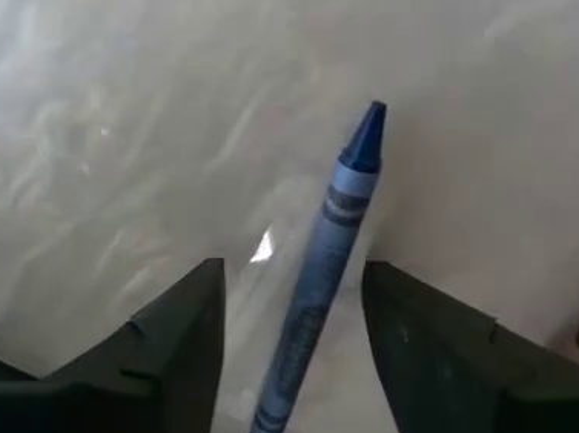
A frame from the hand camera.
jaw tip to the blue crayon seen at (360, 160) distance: 0.034 m.
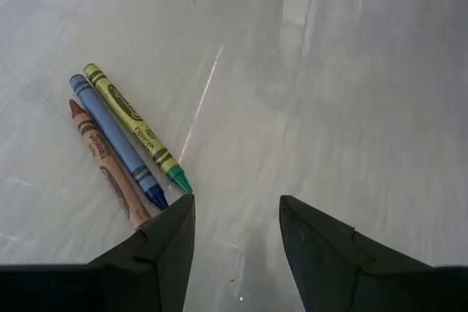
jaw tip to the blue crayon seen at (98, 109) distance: 0.088 m.
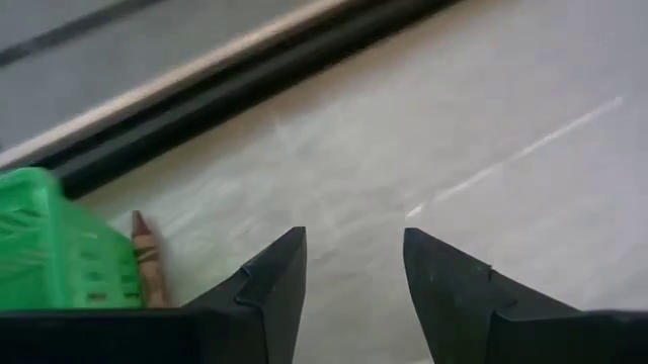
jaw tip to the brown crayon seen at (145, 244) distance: 0.103 m.
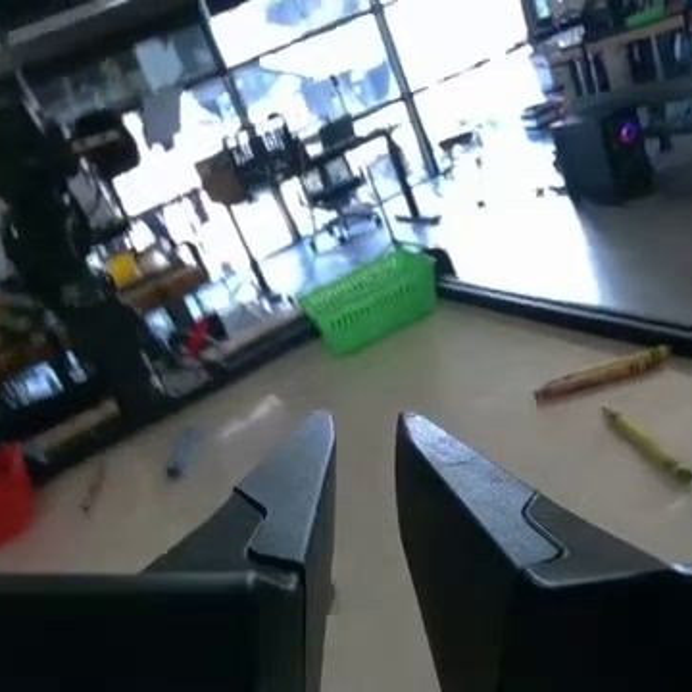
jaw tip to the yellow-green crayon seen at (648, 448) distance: 0.316 m.
